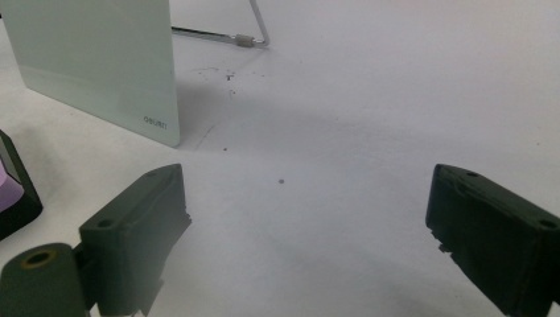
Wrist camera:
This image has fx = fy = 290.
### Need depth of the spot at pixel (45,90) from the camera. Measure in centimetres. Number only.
25.9

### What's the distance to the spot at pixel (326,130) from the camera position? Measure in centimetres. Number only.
18.7

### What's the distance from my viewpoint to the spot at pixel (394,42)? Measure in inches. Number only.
10.0

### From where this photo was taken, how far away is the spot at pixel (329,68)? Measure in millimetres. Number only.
238

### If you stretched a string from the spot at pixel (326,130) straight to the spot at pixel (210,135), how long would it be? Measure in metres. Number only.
0.078

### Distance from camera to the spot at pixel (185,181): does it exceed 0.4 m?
No

